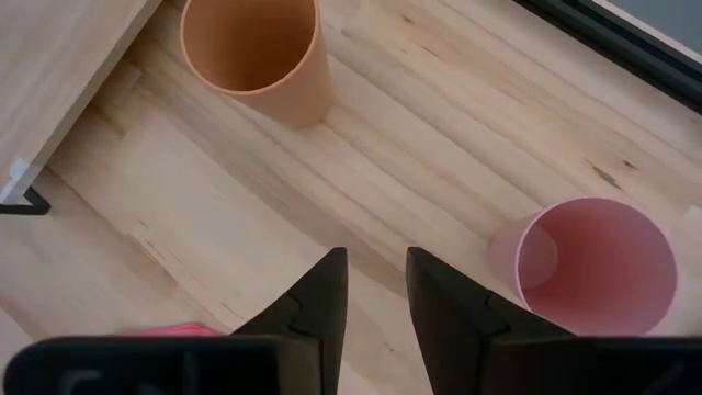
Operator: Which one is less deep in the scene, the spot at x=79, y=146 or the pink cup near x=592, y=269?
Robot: the pink cup near x=592, y=269
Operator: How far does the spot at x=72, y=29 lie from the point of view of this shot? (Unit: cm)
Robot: 31.7 centimetres
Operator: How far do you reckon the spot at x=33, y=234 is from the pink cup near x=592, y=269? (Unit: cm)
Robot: 50.3 centimetres
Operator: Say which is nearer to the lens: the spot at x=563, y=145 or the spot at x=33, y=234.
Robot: the spot at x=563, y=145
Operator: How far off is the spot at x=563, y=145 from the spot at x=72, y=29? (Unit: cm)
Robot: 44.4 centimetres
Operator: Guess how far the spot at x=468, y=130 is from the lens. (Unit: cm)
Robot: 31.0 centimetres
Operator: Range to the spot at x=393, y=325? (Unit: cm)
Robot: 30.6 centimetres
